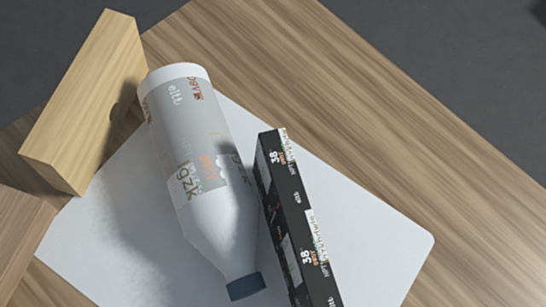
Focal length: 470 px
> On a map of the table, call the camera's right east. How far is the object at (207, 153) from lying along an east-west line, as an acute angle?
~68°
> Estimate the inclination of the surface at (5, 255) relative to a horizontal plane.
~0°
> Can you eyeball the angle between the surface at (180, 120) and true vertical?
~78°
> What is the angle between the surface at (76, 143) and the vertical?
~0°
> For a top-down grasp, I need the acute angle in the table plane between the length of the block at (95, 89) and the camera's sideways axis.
~72°
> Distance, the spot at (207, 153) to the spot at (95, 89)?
~10.3 cm
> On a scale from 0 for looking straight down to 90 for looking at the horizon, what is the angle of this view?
~23°
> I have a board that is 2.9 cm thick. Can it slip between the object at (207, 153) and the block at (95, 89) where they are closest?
No
